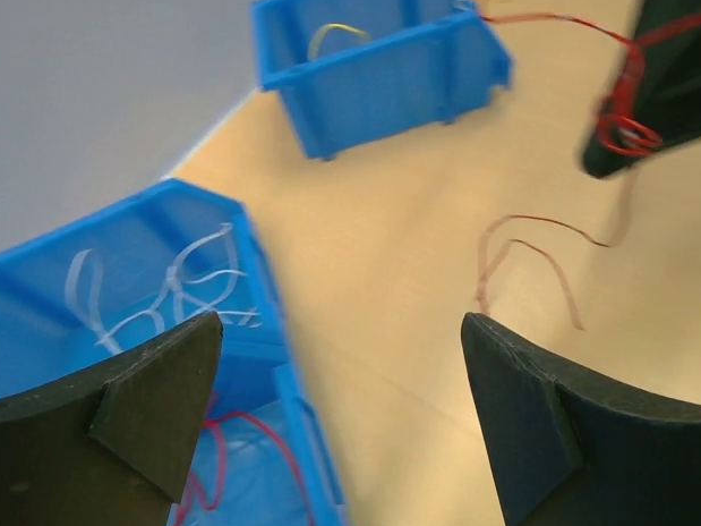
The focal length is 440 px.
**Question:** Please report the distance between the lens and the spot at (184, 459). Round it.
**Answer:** It's about 12 centimeters away.

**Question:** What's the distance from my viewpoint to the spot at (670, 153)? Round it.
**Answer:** Around 40 centimeters.

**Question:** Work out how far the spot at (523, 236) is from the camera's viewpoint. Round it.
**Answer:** 39 centimeters or so.

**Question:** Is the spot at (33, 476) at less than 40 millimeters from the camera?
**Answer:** no

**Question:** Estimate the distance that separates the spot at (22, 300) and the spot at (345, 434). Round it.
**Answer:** About 30 centimeters, straight-line.

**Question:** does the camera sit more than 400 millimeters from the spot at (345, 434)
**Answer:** no

